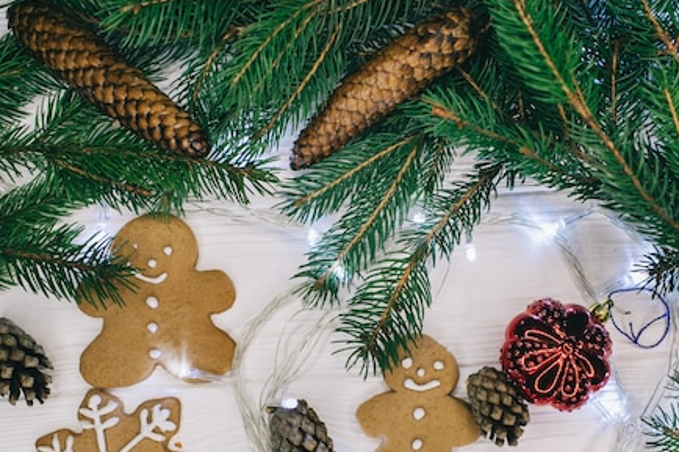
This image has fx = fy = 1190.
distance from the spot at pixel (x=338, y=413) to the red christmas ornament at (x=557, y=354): 5.0 in
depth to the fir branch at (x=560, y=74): 21.0 in
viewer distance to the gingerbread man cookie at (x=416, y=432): 26.0 in
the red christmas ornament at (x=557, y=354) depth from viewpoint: 24.7 in
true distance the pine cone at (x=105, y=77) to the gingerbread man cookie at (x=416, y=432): 10.0 in
